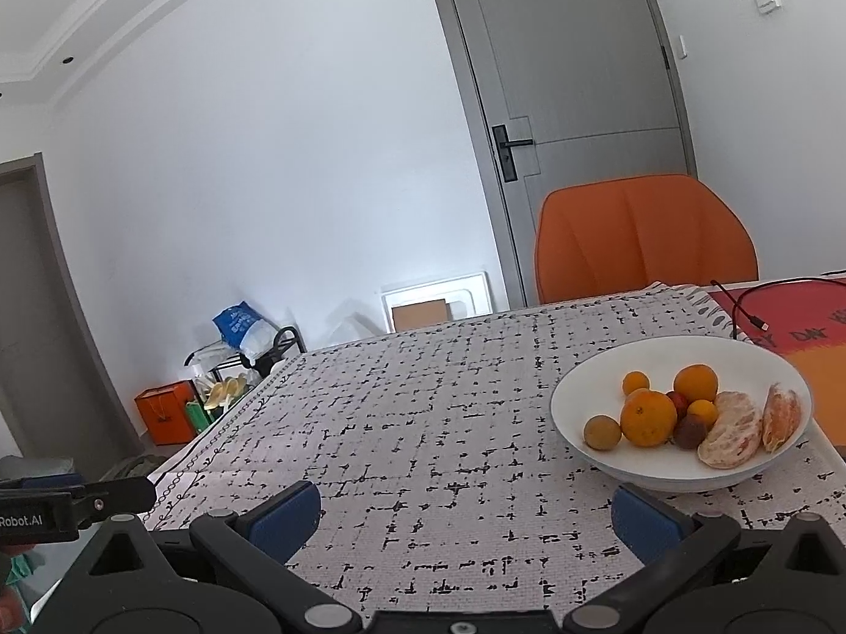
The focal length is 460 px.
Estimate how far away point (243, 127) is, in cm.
167.6
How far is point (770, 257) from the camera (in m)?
1.14
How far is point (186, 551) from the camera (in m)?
0.07
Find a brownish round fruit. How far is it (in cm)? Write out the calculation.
Location: (602, 432)
Endpoints: (585, 425), (619, 442)
Apparent span = √((619 - 585)² + (442 - 425)²) = 38 px
Actual span ≈ 2.8 cm
Distance = focal length × actual span / apparent span = 460 × 2.8 / 38 = 33.9 cm
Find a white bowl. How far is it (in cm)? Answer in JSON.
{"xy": [573, 379], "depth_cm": 37.9}
